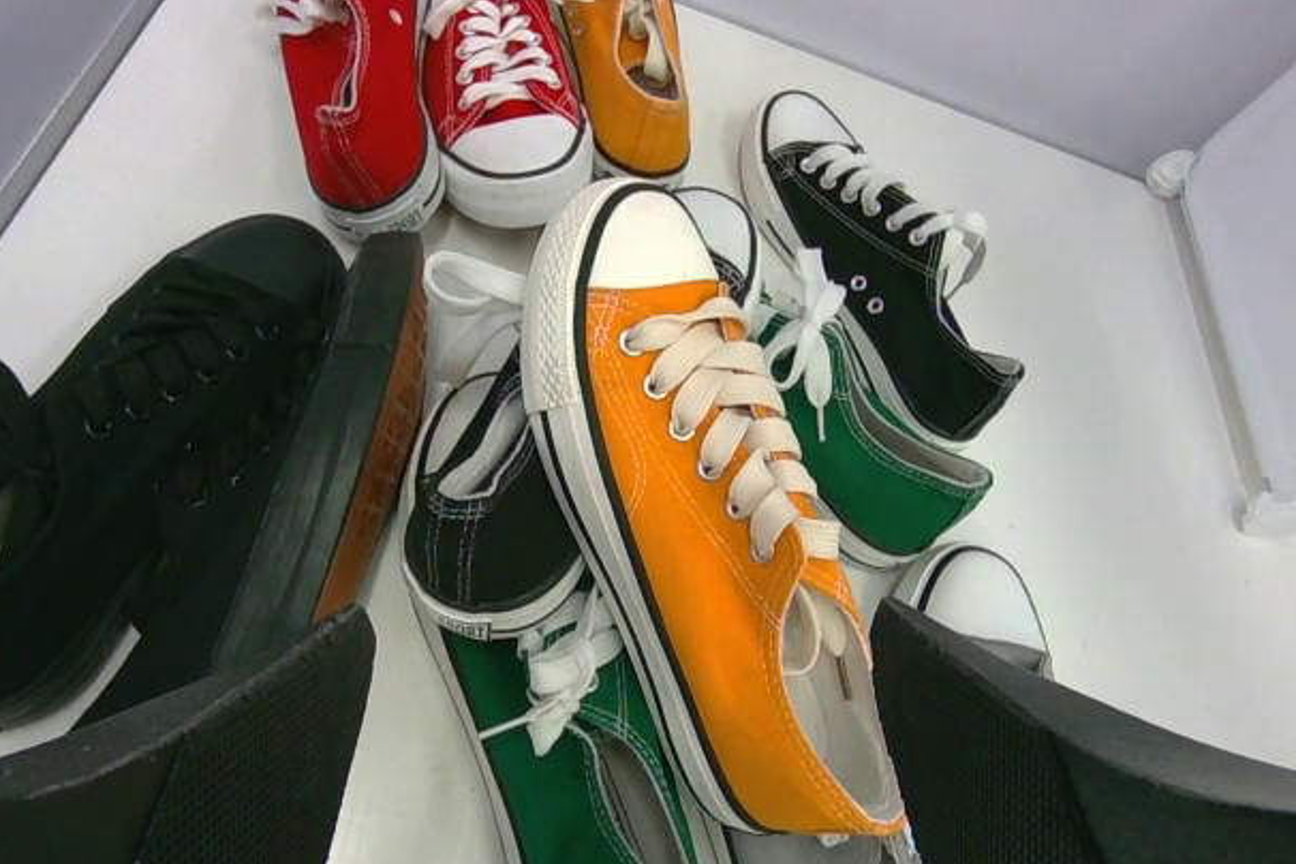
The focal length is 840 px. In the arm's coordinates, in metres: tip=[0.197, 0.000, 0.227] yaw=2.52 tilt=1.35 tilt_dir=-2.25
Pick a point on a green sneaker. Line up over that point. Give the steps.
Green sneaker: pixel (569, 813)
Spot straight below the gripper: (471, 797)
Offset right in the image ~ 0.031 m
Offset up in the image ~ -0.009 m
Image right, in the arm's axes = (cos(yaw), sin(yaw)) = (cos(2.52), sin(2.52)) = (-0.813, 0.582)
Image up, in the arm's axes = (-sin(yaw), cos(yaw)) = (-0.582, -0.813)
Move = offset right * image right + offset up * image up = 0.031 * (-0.813, 0.582) + (-0.009) * (-0.582, -0.813) = (-0.020, 0.025) m
Target = tip + move = (0.197, 0.000) + (-0.020, 0.025) = (0.177, 0.025) m
Distance to move = sqrt((-0.020)**2 + 0.025**2) = 0.032 m
Lined up already (within 0.02 m)? 0.032 >= 0.02, so no
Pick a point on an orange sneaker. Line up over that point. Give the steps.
Orange sneaker: pixel (708, 531)
Spot straight below the gripper: (471, 797)
Offset right in the image ~ 0.062 m
Offset up in the image ~ 0.074 m
Image right, in the arm's axes = (cos(yaw), sin(yaw)) = (cos(2.52), sin(2.52)) = (-0.813, 0.582)
Image up, in the arm's axes = (-sin(yaw), cos(yaw)) = (-0.582, -0.813)
Move = offset right * image right + offset up * image up = 0.062 * (-0.813, 0.582) + 0.074 * (-0.582, -0.813) = (-0.093, -0.024) m
Target = tip + move = (0.197, 0.000) + (-0.093, -0.024) = (0.104, -0.024) m
Distance to move = sqrt((-0.093)**2 + (-0.024)**2) = 0.096 m
Lined up already (within 0.02 m)? 0.096 >= 0.02, so no
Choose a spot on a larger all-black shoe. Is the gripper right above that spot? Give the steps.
Larger all-black shoe: pixel (142, 467)
Spot straight below the gripper: (471, 797)
Offset right in the image ~ -0.136 m
Offset up in the image ~ 0.103 m
Image right, in the arm's axes = (cos(yaw), sin(yaw)) = (cos(2.52), sin(2.52)) = (-0.813, 0.582)
Image up, in the arm's axes = (-sin(yaw), cos(yaw)) = (-0.582, -0.813)
Move = offset right * image right + offset up * image up = -0.136 * (-0.813, 0.582) + 0.103 * (-0.582, -0.813) = (0.051, -0.163) m
Target = tip + move = (0.197, 0.000) + (0.051, -0.163) = (0.248, -0.163) m
Distance to move = sqrt(0.051**2 + (-0.163)**2) = 0.171 m
Lined up (within 0.02 m)? 0.171 >= 0.02, so no
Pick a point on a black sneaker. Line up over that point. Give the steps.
Black sneaker: pixel (869, 300)
Spot straight below the gripper: (471, 797)
Offset right in the image ~ 0.196 m
Offset up in the image ~ 0.269 m
Image right, in the arm's axes = (cos(yaw), sin(yaw)) = (cos(2.52), sin(2.52)) = (-0.813, 0.582)
Image up, in the arm's axes = (-sin(yaw), cos(yaw)) = (-0.582, -0.813)
Move = offset right * image right + offset up * image up = 0.196 * (-0.813, 0.582) + 0.269 * (-0.582, -0.813) = (-0.316, -0.105) m
Target = tip + move = (0.197, 0.000) + (-0.316, -0.105) = (-0.119, -0.105) m
Distance to move = sqrt((-0.316)**2 + (-0.105)**2) = 0.333 m
Lined up already (within 0.02 m)? 0.333 >= 0.02, so no
